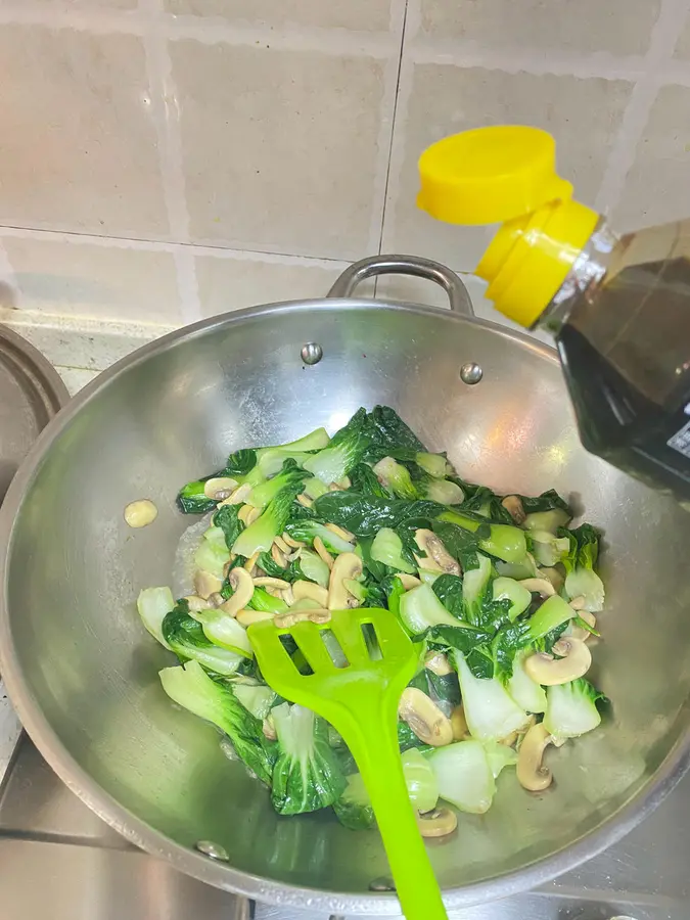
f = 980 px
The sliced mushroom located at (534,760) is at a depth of 422 millimeters.
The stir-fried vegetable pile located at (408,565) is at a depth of 475 millimeters.
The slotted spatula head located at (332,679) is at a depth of 412 millimeters.
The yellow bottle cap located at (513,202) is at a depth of 296 millimeters.
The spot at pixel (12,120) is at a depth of 480 millimeters.
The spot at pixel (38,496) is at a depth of 421 millimeters.
